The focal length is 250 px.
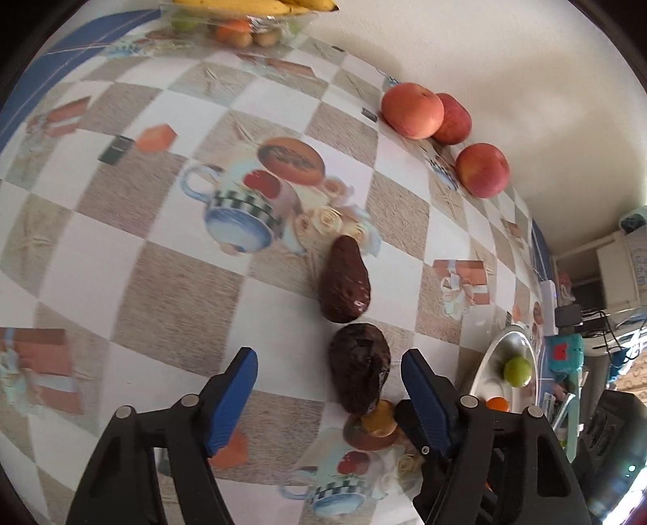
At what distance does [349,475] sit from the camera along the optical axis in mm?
135

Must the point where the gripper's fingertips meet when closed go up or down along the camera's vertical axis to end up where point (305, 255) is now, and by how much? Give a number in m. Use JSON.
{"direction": "up", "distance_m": 0.053}

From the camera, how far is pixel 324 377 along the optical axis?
14.5 cm

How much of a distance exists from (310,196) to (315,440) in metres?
0.162

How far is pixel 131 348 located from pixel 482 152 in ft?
1.268

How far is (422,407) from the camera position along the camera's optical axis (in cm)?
8.6

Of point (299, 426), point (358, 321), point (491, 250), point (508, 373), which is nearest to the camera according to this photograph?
point (299, 426)

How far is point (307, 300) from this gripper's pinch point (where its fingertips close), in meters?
0.035

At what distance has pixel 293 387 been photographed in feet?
0.444

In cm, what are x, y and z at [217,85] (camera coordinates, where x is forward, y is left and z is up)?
(14.6, 9.5, 17.0)

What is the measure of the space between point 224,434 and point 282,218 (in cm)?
12.7

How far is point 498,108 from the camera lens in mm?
266

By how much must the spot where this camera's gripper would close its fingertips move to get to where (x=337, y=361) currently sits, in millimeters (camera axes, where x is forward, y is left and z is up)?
(-4, -5, -6)

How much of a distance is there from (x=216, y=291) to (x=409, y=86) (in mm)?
273

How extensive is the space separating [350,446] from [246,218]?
16.3cm

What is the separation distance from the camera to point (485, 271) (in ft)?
0.803

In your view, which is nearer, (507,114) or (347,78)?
(347,78)

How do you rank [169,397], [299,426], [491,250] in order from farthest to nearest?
1. [491,250]
2. [299,426]
3. [169,397]

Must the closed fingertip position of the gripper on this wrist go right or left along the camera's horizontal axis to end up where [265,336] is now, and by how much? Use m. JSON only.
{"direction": "left", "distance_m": 0.035}

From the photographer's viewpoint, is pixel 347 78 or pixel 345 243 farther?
pixel 347 78

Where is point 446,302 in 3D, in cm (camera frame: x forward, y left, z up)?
(20.8, -10.8, -1.6)

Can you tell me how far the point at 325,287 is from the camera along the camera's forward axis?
131 mm

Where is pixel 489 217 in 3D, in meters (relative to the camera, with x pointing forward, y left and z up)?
(0.293, -0.232, 0.096)

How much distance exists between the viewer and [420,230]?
0.206 metres

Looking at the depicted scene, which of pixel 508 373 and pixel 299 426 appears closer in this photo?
pixel 299 426

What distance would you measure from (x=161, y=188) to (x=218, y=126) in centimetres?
6.5

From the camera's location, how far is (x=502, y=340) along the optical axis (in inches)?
8.77
